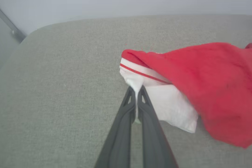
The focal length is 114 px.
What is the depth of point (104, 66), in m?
0.237
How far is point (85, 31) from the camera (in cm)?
31.6
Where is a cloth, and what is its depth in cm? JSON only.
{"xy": [225, 88], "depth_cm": 13.8}
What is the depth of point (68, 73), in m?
0.229
